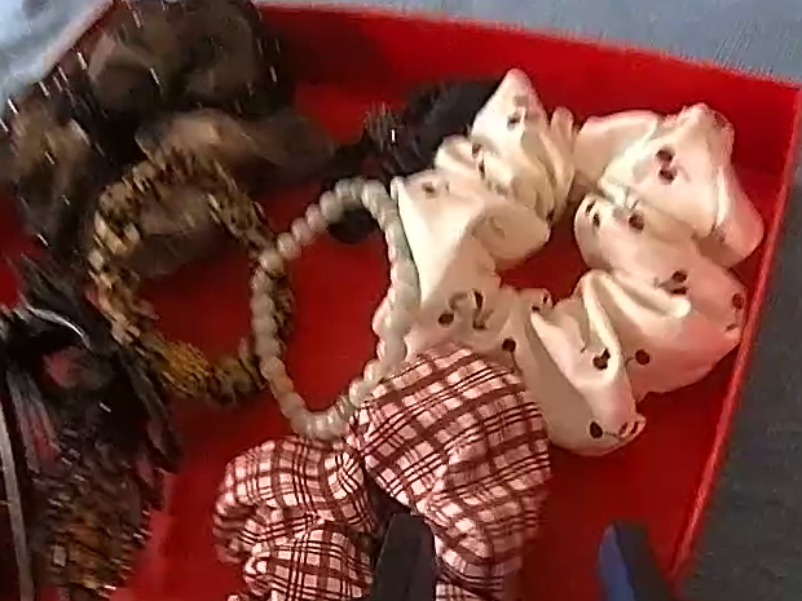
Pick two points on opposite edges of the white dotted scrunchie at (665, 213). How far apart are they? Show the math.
True size ≈ 7.2 cm
Edge pixels: (408, 236), (746, 297)
Size in the image = √((746 - 408)² + (297 - 236)²) = 343 px
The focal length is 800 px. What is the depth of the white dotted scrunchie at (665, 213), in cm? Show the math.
Distance = focal length · true size / size in the image = 800 · 7.2 / 343 = 16.8 cm
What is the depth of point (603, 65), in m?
0.194
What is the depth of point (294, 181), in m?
0.211
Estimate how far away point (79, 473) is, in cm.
15.4
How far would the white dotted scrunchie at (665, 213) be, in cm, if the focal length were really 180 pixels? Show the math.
Distance = focal length · true size / size in the image = 180 · 7.2 / 343 = 3.8 cm
